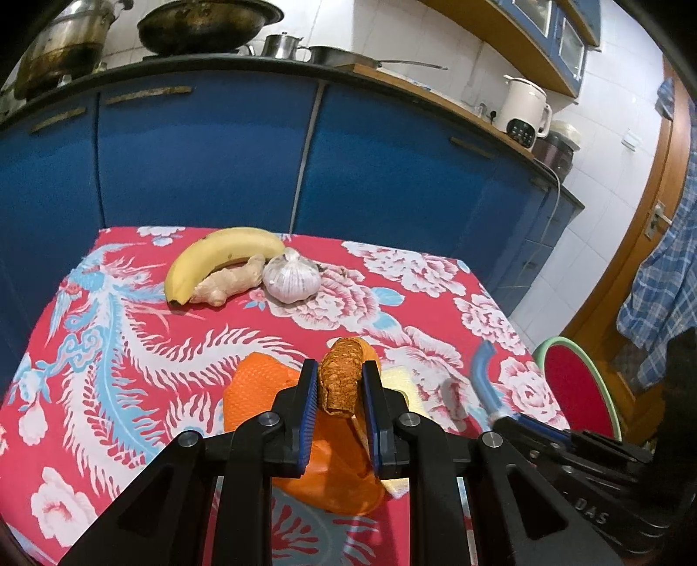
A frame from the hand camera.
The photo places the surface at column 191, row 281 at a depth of 208mm.
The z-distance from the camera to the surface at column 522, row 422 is 142mm.
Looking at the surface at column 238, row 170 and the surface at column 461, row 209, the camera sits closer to the surface at column 238, row 170.
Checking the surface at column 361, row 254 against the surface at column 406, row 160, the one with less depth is the surface at column 361, row 254.
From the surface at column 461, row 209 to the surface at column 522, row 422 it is 607mm.
